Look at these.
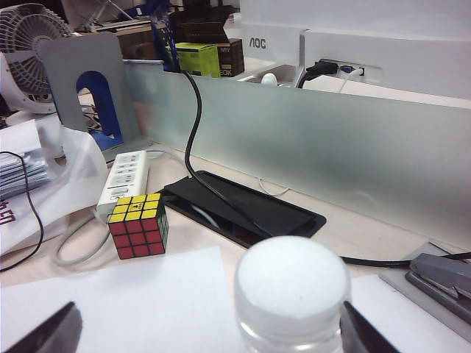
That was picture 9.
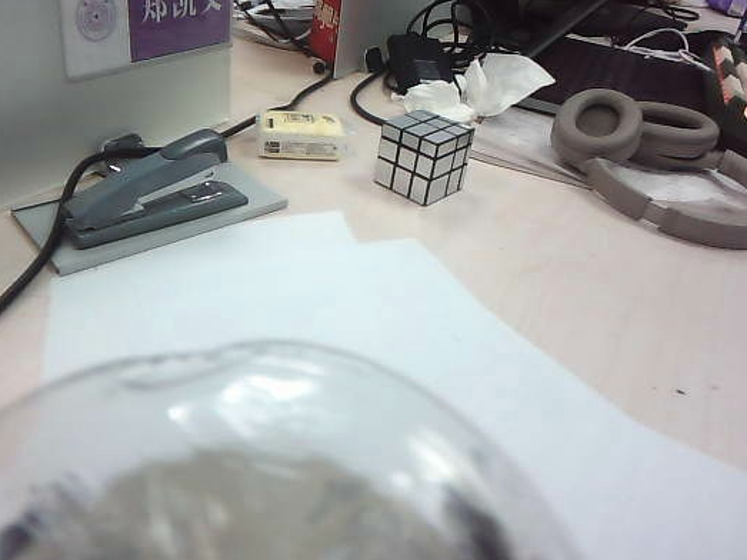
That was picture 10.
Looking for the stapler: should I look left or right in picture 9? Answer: right
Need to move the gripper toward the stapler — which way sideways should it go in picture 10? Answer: left
